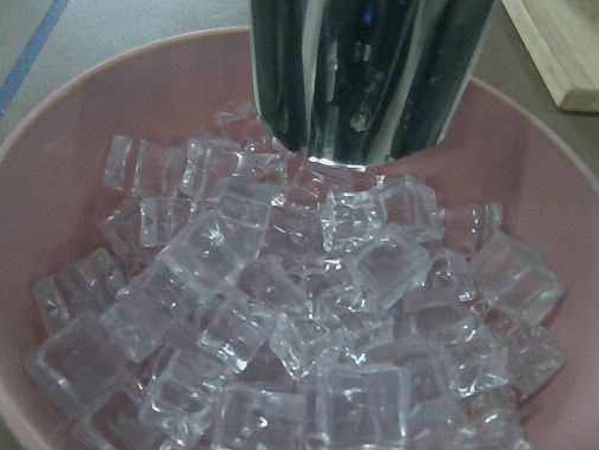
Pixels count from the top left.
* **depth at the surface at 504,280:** 19.7cm.
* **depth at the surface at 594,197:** 19.1cm.
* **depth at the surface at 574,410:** 16.3cm.
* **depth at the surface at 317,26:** 15.6cm.
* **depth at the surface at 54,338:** 16.0cm.
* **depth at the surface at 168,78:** 22.1cm.
